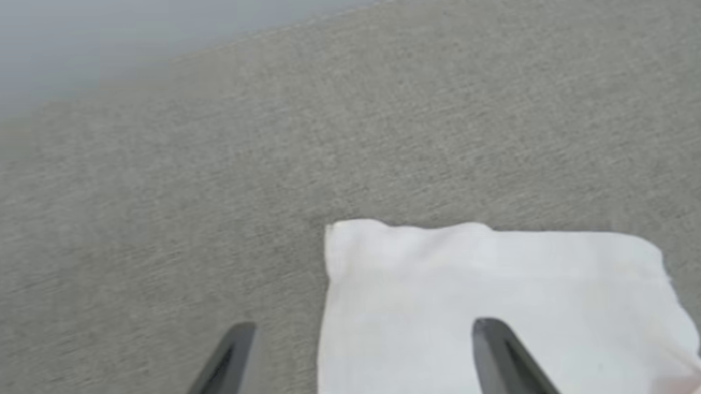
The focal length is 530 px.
Is the surface at (13, 43) more than 19 centimetres from where the picture was taken?
yes
Which one is deeper in the image, the surface at (482, 256) or the surface at (334, 113)?
the surface at (334, 113)
Is distance camera to the surface at (241, 204) smaller than 14 centimetres?
no
distance camera the surface at (671, 264)
A rough figure will do. Write numbers in words.
nineteen centimetres
Is the surface at (603, 351) in excess of 30 centimetres from the lens?
no
